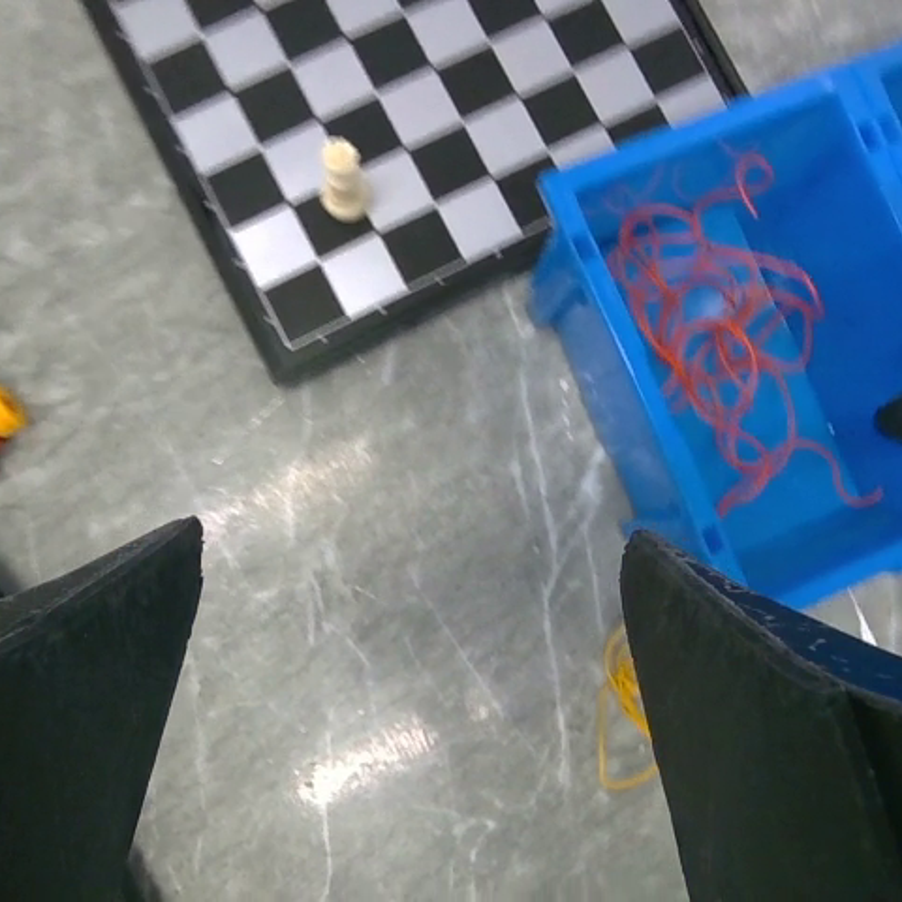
If this photo were rotated 180 degrees, would the blue bin @ <857, 211> end up left of centre? yes
If every pixel's y were replaced by height minus y, which side would the blue bin @ <857, 211> land on, left or right? right
